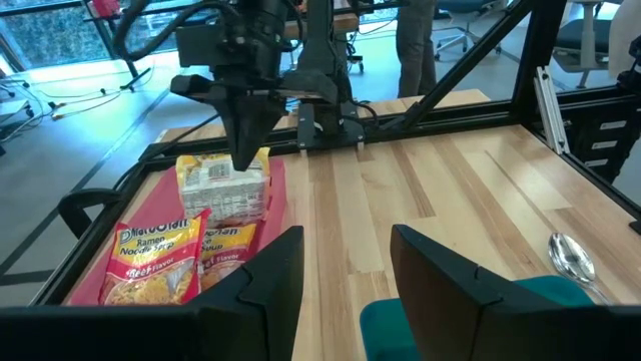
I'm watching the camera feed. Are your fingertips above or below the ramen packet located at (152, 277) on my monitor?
Above
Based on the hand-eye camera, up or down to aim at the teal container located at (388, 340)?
Down
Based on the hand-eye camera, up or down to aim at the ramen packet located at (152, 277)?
Down
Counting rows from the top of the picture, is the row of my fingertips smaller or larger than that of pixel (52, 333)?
Smaller
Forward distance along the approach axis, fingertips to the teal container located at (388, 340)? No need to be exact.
Around 128mm
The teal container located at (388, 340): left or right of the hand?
Right
